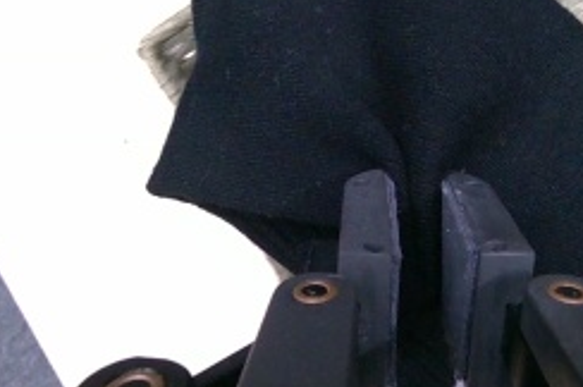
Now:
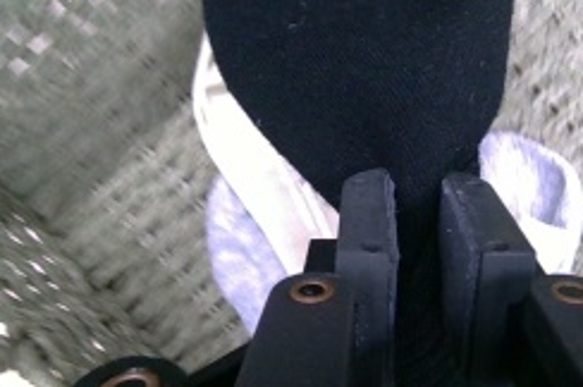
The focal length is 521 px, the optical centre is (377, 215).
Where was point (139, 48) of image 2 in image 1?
hidden
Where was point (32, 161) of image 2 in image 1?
hidden
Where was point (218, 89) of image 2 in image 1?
hidden
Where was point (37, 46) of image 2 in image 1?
hidden
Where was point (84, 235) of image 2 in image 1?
hidden
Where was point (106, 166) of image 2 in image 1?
hidden
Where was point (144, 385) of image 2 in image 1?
on the gripper
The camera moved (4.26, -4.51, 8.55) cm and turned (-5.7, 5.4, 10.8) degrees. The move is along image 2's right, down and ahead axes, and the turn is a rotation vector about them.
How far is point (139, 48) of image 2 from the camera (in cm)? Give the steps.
Match in image 1: hidden, so can't triangulate
Depth by eye ≈ 20.5 cm
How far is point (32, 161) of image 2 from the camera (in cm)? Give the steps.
Match in image 1: hidden, so can't triangulate
Depth by eye ≈ 20.5 cm
